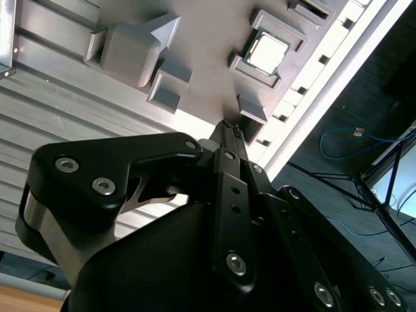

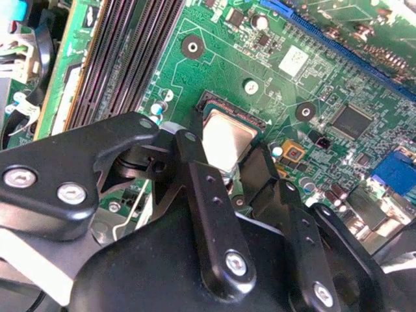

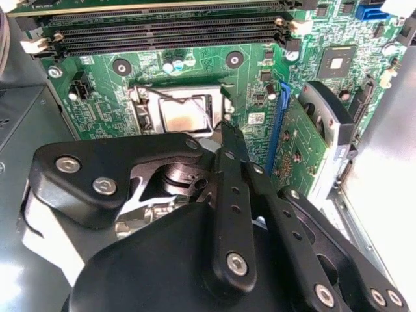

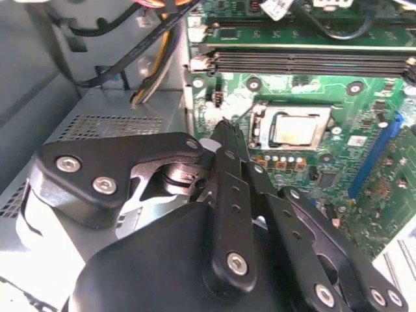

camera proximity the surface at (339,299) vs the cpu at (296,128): the surface at (339,299)
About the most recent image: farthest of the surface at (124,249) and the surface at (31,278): the surface at (31,278)
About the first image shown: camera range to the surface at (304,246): 8.0 cm
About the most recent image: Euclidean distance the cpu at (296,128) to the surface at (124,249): 19.0 cm
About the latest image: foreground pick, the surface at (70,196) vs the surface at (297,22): the surface at (70,196)
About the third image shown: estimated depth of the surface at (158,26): 15.0 cm
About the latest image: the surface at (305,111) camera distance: 20.9 cm
